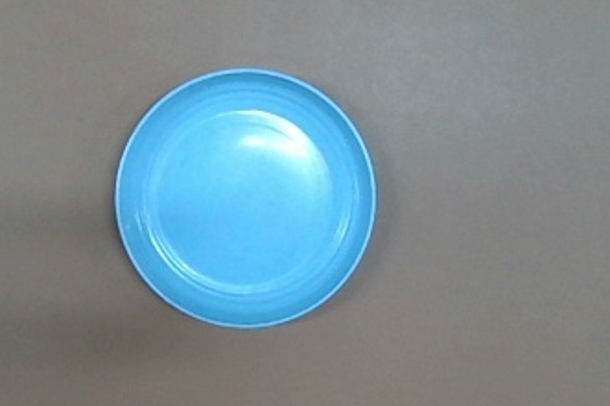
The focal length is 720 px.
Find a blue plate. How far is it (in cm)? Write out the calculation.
Pixel: (246, 181)
Endpoints: (117, 198), (375, 198)
Span in pixels = 375 - 117 = 258 px
Physical span: about 19.7 cm
Depth = focal length * physical span / span in pixels = 720 * 19.7 / 258 = 55.0 cm
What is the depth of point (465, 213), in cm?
56.5
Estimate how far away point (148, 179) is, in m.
0.55
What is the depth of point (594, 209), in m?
0.56
